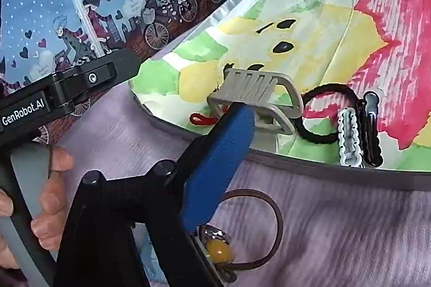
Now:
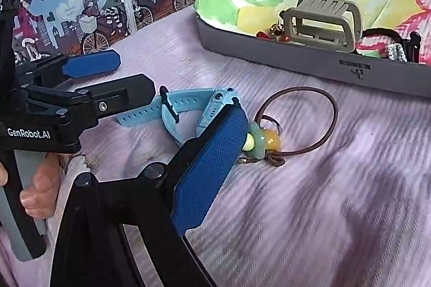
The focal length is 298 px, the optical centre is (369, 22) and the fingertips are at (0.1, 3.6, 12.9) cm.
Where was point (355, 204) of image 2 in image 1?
out of view
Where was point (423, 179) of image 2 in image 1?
out of view
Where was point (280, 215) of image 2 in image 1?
out of view
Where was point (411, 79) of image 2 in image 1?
[364, 177]
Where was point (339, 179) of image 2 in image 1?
out of view
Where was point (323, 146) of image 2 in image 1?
[274, 257]
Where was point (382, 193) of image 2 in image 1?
out of view
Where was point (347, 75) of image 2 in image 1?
[290, 169]
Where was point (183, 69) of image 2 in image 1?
[131, 160]
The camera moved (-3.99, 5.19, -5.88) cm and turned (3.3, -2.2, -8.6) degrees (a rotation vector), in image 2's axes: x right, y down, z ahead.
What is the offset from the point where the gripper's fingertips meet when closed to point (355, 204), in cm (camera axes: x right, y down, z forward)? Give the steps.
Same point in image 1: out of view, so can't triangulate
Estimated depth: about 12.9 cm
Right of the camera: about -0.7 cm
Down from the camera: about 9.2 cm
From the fingertips = (right, down, depth) - fingertips = (-0.7, 9.2, 12.9) - (0.1, 3.6, 12.9) = (-0.8, 5.6, 0.0) cm
Would the fingertips close on that exact spot? no
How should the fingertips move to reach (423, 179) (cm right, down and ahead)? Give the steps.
Same point in image 1: out of view, so can't triangulate
Estimated depth: about 13.6 cm
Right of the camera: about 2.8 cm
Down from the camera: about 8.1 cm
From the fingertips = (right, down, depth) - fingertips = (2.8, 8.1, 13.6) - (0.1, 3.6, 12.9) = (2.7, 4.5, 0.7) cm
Would the fingertips close on that exact spot? no
